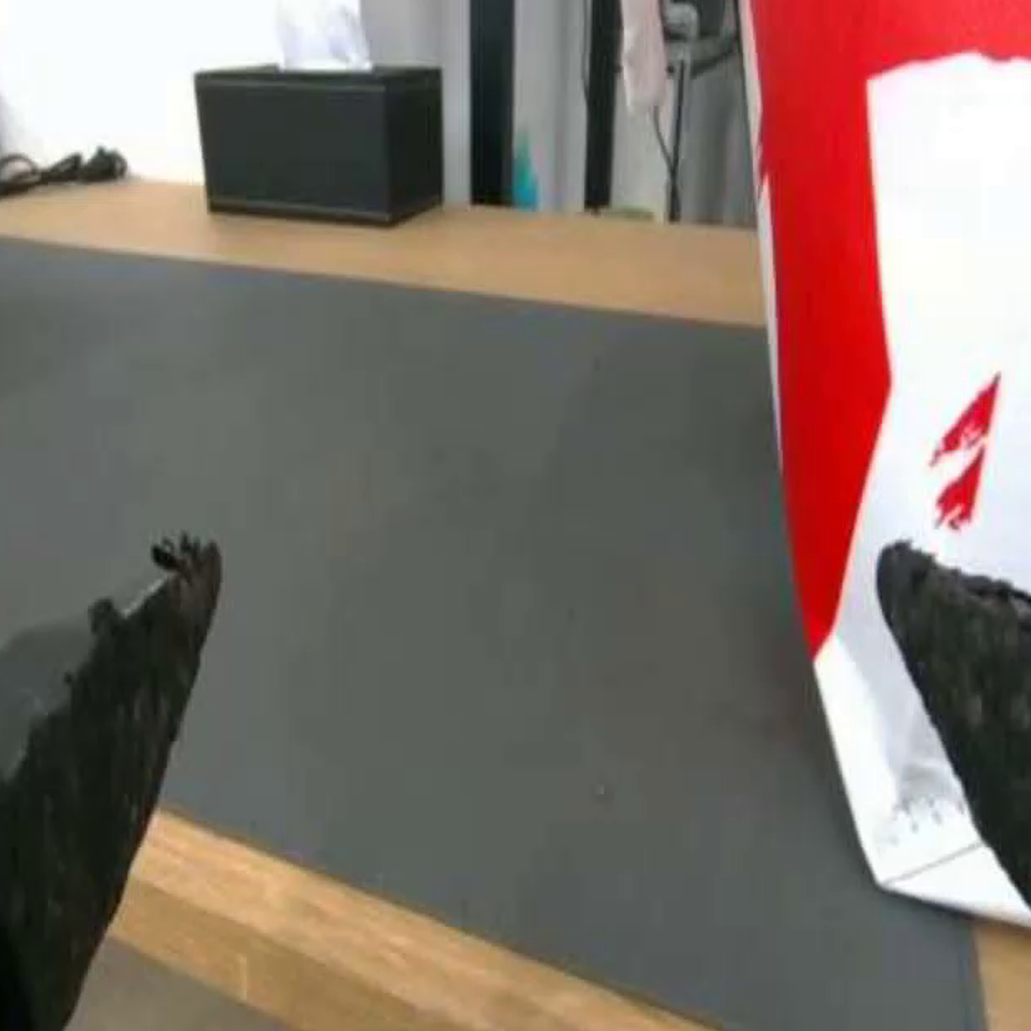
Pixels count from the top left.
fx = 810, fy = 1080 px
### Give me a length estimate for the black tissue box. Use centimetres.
22.9 centimetres.

